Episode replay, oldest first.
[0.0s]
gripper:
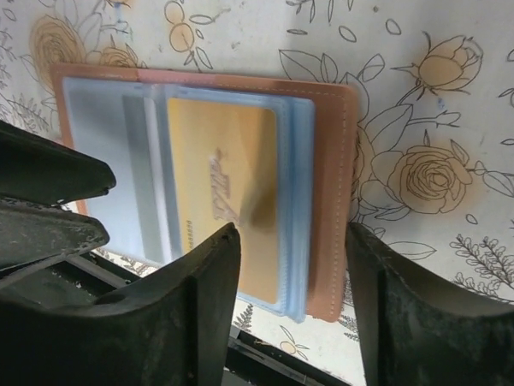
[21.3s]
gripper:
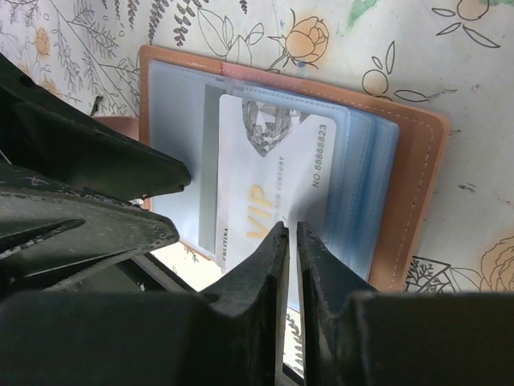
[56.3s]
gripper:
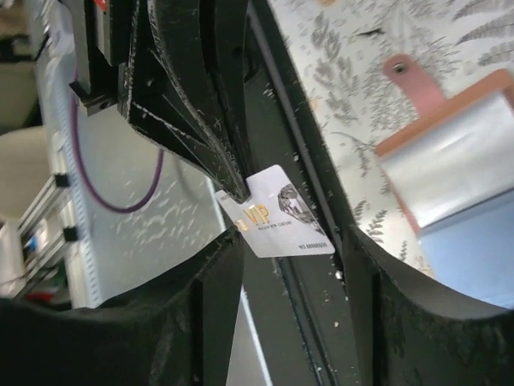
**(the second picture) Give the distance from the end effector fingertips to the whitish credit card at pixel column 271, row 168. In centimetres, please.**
2.7 centimeters

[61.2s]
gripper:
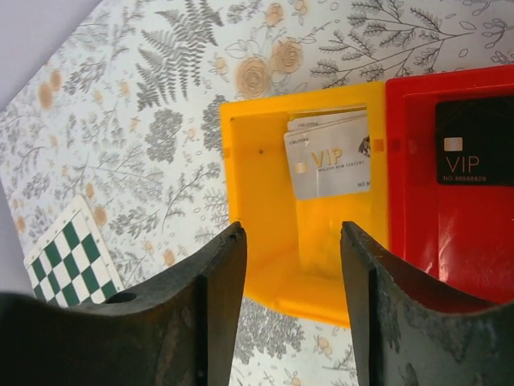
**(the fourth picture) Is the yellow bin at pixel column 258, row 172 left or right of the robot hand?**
Left

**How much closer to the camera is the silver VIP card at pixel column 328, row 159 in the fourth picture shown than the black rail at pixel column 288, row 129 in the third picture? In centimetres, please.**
6.7 centimeters

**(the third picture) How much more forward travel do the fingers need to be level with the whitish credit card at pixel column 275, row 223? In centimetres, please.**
3.5 centimeters

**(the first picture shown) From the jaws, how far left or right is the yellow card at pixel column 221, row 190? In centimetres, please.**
3.1 centimeters left

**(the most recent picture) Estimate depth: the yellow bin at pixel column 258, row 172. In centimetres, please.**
28.3 centimeters

